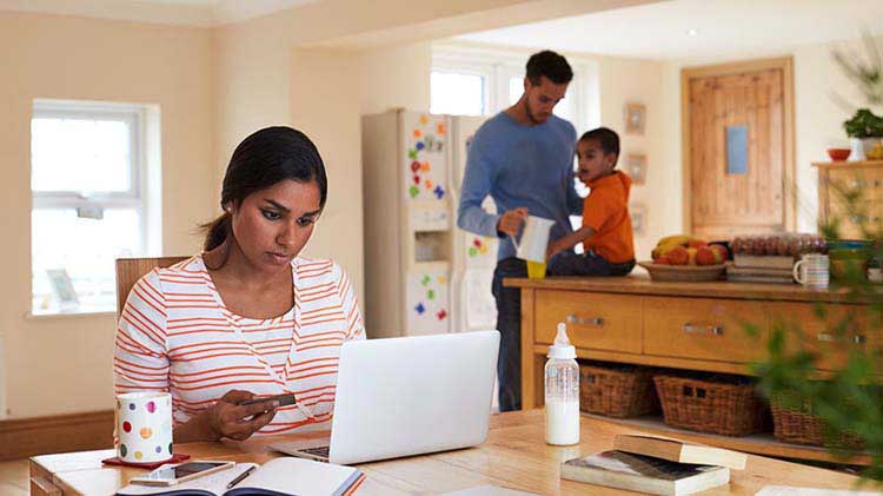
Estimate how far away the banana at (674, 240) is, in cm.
376.2
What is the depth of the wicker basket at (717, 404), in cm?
331.8
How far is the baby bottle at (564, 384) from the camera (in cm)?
195.9
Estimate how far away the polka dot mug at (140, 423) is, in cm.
175.7
